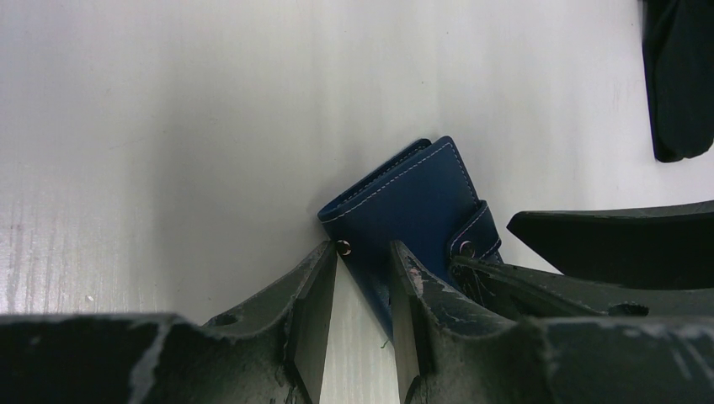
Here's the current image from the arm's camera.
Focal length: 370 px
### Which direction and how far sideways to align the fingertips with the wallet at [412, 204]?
For the wallet: 0.023 metres to the right.

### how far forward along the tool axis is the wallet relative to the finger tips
Estimated 0.017 metres.

